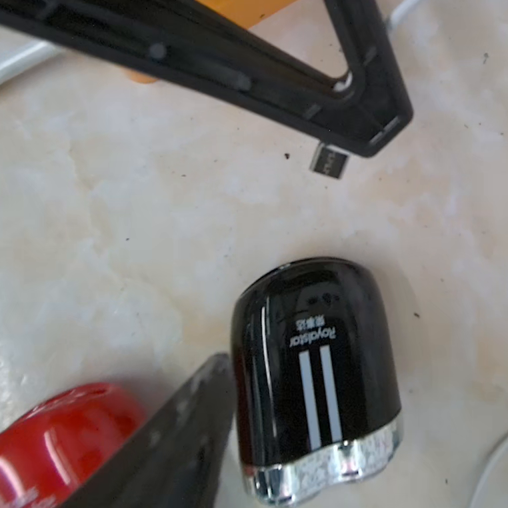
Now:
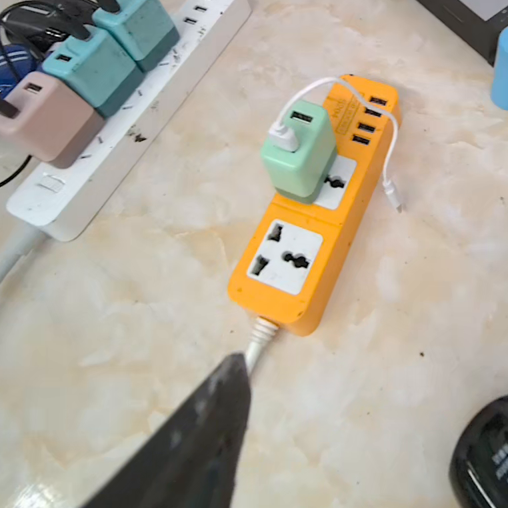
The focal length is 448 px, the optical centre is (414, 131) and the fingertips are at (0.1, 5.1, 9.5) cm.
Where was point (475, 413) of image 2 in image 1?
[307, 255]
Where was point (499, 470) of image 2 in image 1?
[295, 337]
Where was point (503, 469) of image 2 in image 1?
[301, 339]
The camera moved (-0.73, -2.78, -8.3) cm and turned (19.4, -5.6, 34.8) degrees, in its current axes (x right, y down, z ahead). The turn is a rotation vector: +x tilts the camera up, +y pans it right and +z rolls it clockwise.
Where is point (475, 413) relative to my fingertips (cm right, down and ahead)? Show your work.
In image 1: (307, 255)
Lens distortion: small, but non-square pixels can throw off triangulation
Estimated depth ≈ 24.3 cm
Right of the camera ≈ 3.3 cm
Down from the camera ≈ 14.3 cm
From the fingertips = (right, down, depth) - fingertips = (3.3, 14.3, 24.3) - (0.1, 5.1, 9.5) = (3.2, 9.2, 14.8) cm
Between the fingers? no
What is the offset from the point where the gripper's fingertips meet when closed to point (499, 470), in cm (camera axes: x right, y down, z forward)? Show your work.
In image 1: (295, 337)
Lens distortion: small, but non-square pixels can throw off triangulation
Estimated depth ≈ 20.3 cm
Right of the camera ≈ 3.9 cm
Down from the camera ≈ 14.4 cm
From the fingertips = (right, down, depth) - fingertips = (3.9, 14.4, 20.3) - (0.1, 5.1, 9.5) = (3.8, 9.3, 10.8) cm
Between the fingers? no
